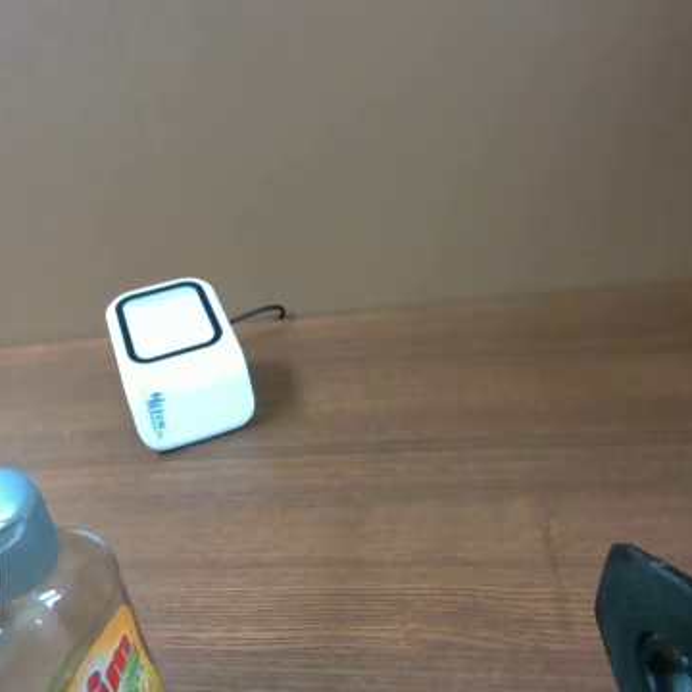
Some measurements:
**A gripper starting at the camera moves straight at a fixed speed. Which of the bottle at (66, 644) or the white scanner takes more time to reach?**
the white scanner

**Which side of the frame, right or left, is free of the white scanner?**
right

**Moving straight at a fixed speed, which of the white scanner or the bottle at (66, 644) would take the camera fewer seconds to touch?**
the bottle

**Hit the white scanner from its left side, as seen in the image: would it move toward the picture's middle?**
yes

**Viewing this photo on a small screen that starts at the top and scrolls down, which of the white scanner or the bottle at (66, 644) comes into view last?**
the bottle

